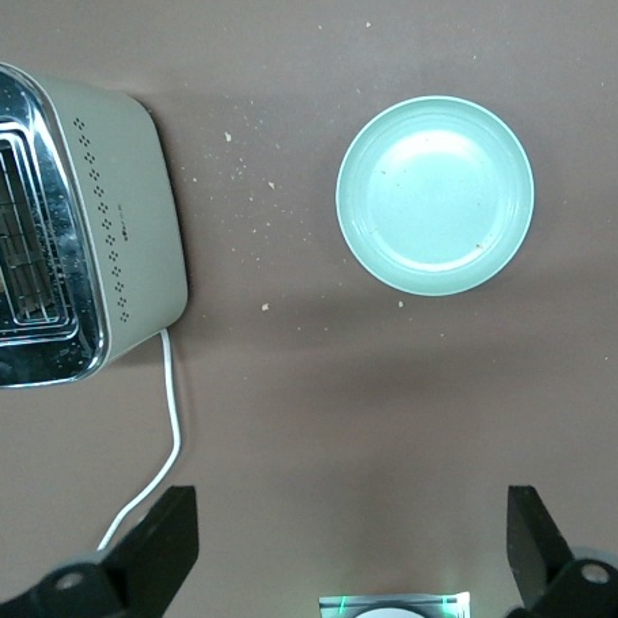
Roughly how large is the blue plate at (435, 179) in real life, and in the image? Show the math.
Actual size ≈ 19.9 cm
Edge pixels: (434, 97), (434, 295)
Size in pixels = 295 - 97 = 198 px
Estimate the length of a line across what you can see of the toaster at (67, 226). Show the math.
Actual size ≈ 24.0 cm
Edge pixels: (67, 82), (67, 380)
Size in pixels = 380 - 82 = 298 px
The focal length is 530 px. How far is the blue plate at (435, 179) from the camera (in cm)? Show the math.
Depth = focal length · actual size / size in pixels = 530 · 19.9 / 198 = 53.3 cm
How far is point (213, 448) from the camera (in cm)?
63.6
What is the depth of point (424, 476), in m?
0.631
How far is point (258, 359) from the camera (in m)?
0.604
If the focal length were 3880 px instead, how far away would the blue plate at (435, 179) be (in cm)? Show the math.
Depth = focal length · actual size / size in pixels = 3880 · 19.9 / 198 = 390.0 cm
